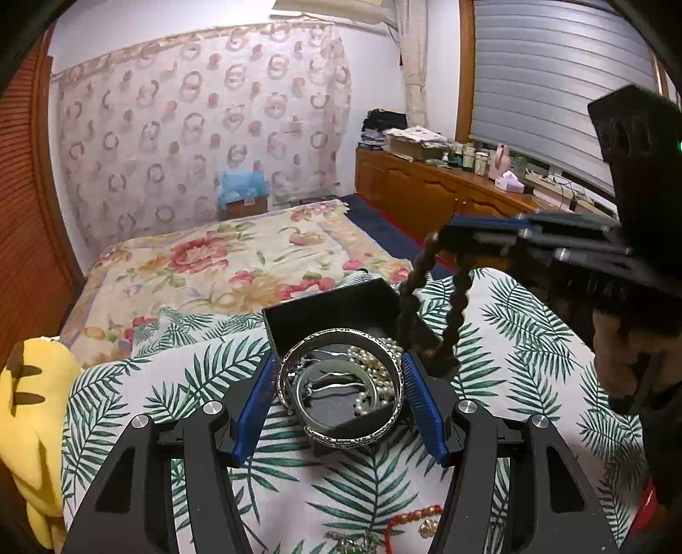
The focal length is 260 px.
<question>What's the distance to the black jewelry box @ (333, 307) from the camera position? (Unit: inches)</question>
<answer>10.2 inches</answer>
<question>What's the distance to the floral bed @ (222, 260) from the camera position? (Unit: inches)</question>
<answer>36.5 inches</answer>
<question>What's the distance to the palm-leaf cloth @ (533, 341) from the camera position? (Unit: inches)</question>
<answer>10.7 inches</answer>
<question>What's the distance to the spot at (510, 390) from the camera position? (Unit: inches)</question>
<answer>8.7 inches</answer>
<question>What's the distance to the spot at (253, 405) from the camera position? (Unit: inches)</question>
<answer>3.3 inches</answer>
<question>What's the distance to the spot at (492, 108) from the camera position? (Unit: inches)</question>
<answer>48.7 inches</answer>
